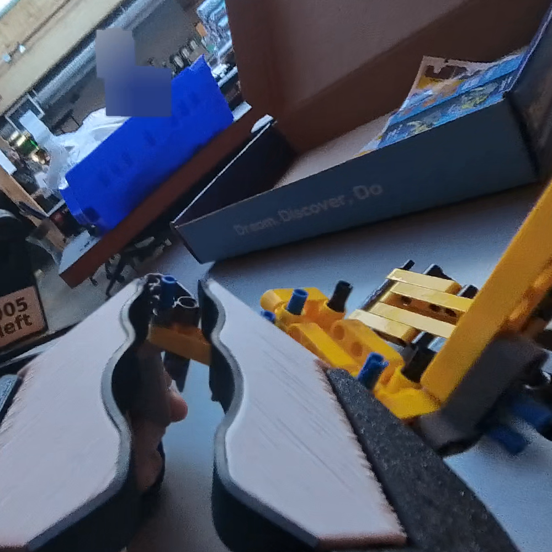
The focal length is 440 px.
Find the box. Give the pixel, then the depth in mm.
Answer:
[361, 196], 354 mm

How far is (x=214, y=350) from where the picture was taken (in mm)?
103

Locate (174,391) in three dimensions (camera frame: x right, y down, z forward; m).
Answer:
(-0.053, 0.059, 0.218)

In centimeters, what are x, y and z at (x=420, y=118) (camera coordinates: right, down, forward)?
(11.7, -13.4, 45.1)

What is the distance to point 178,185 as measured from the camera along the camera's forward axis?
0.69m

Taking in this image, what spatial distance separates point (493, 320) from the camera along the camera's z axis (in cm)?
12.2

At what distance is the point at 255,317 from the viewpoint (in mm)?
116

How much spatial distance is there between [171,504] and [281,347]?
0.611 feet

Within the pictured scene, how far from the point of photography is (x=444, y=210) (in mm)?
334

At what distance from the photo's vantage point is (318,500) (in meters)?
0.07

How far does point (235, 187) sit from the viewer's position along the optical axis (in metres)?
0.56

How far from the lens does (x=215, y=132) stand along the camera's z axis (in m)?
0.73

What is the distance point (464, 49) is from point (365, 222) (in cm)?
22.3
